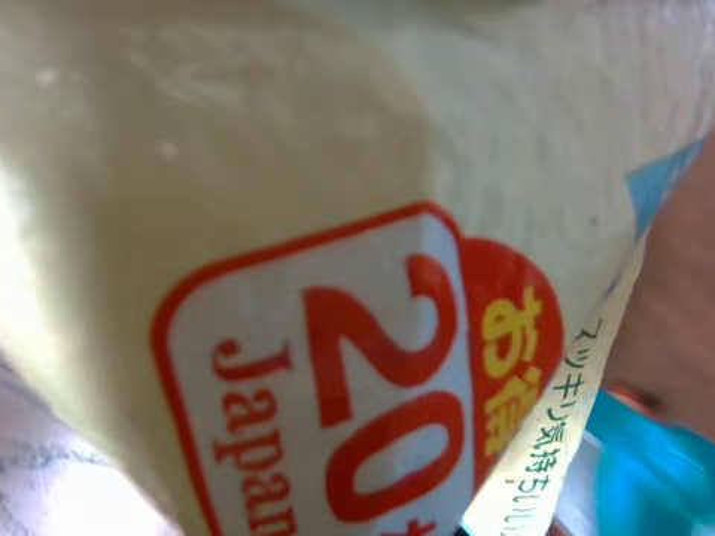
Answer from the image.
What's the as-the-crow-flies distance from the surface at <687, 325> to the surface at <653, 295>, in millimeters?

30 mm

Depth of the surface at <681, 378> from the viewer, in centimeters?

28.0 cm

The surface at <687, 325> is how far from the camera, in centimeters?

27.3 cm

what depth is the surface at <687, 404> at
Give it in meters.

0.285 m

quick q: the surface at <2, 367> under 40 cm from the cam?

yes

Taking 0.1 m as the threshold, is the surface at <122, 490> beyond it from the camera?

yes

